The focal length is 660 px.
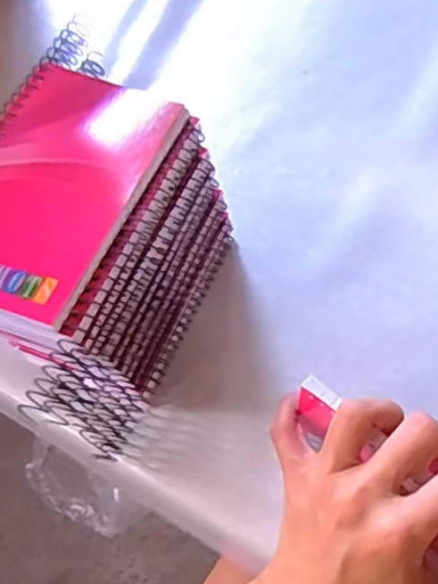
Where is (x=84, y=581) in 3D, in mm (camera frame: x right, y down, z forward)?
(-227, 492, 1100)

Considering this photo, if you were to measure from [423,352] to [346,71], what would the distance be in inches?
9.25

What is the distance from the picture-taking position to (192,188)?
0.36m

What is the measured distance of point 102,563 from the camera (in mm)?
1106

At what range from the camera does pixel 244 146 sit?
0.48 metres

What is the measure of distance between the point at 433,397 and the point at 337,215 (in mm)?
142

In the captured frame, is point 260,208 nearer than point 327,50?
Yes

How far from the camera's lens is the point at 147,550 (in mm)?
1104

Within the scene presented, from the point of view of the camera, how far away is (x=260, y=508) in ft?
1.17

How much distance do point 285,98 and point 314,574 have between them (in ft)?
1.13

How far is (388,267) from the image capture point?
41.9 cm

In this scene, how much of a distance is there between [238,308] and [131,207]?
4.78 inches

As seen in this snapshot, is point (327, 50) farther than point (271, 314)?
Yes

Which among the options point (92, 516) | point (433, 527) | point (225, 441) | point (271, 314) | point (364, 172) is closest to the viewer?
point (433, 527)

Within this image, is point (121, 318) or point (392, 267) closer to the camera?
point (121, 318)

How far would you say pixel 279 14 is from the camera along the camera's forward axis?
534mm

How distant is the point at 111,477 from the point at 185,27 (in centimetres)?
34.3

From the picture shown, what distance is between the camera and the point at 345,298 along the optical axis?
0.42m

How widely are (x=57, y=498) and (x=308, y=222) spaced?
557 millimetres

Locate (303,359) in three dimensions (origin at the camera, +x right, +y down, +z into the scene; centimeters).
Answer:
(5.2, 4.2, 39.8)

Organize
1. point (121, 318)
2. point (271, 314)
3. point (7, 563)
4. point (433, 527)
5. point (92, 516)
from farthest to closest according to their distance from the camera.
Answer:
point (7, 563) → point (92, 516) → point (271, 314) → point (121, 318) → point (433, 527)

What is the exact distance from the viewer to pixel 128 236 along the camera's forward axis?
0.32 metres

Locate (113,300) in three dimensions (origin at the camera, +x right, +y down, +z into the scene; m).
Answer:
(-0.049, 0.005, 0.320)
